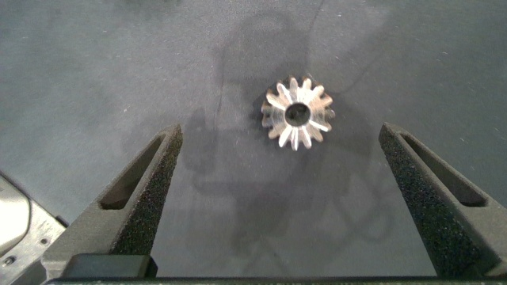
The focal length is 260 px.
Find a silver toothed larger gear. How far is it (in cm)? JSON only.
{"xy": [296, 110], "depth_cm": 15.3}
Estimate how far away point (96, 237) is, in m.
0.068
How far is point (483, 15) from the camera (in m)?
0.148
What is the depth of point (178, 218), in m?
0.207
